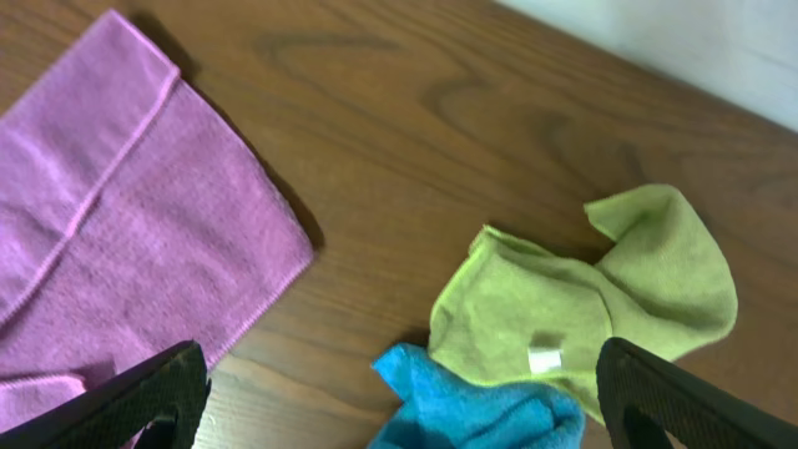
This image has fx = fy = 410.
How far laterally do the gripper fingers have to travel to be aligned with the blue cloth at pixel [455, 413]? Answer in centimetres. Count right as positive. 4.2
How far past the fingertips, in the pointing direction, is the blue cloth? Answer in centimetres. 13.4
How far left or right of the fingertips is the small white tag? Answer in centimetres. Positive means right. 10.3
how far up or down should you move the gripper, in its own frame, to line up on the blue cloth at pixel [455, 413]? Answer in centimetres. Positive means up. -17.3
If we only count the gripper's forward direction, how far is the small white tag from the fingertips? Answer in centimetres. 14.5
